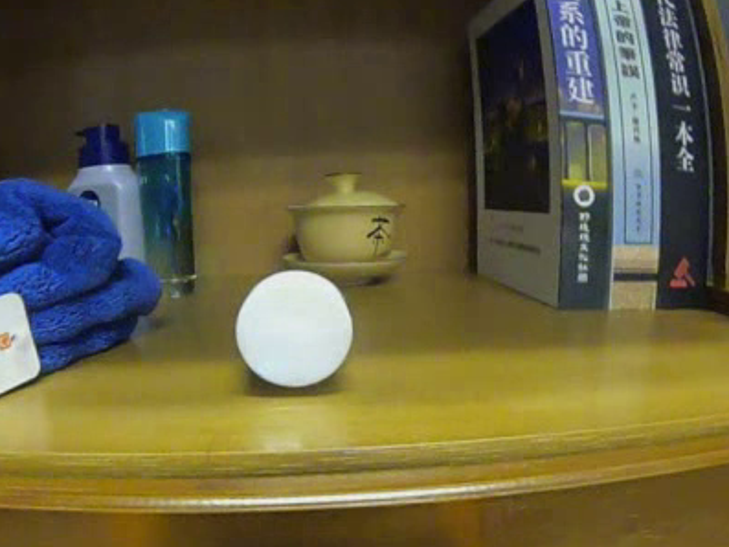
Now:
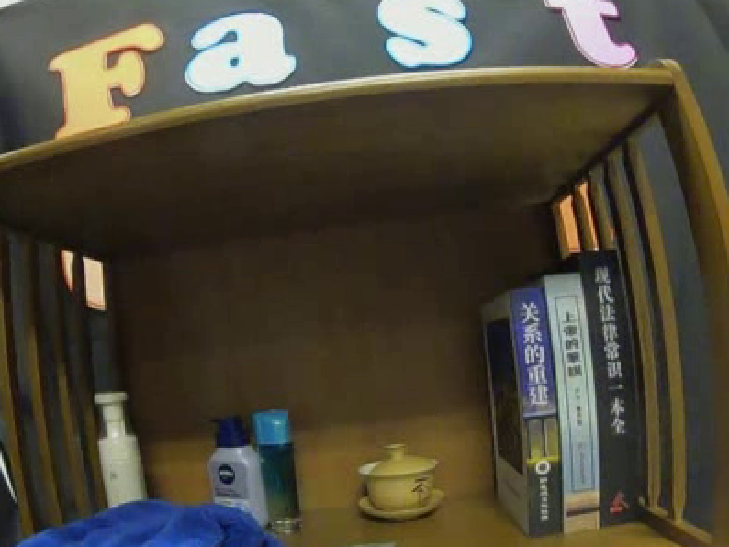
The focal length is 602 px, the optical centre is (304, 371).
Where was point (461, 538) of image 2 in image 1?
[439, 313]
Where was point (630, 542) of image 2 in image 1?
[715, 327]
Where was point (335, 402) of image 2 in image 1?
[255, 129]
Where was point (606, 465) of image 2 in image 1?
[670, 213]
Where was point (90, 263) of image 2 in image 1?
out of view
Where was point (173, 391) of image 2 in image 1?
[33, 121]
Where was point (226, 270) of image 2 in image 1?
out of view
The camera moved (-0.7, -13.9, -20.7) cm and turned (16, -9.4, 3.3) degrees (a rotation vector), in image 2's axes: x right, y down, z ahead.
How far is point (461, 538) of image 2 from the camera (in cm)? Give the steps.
Same point in image 1: (439, 313)
Lens distortion: too large to triangulate
Depth by eye ≈ 55.4 cm
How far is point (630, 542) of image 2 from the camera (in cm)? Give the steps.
Same point in image 1: (715, 327)
Lens distortion: too large to triangulate
Depth by eye ≈ 44.6 cm
